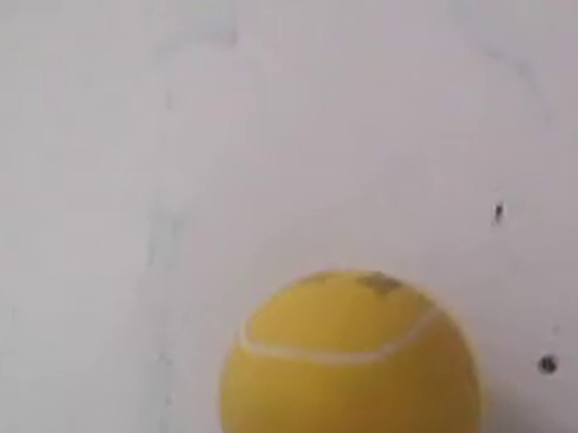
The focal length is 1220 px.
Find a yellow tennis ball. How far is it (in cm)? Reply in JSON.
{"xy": [355, 364], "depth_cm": 25.0}
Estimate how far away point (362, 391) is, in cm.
24.8
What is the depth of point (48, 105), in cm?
34.9
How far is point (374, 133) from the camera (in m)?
0.327
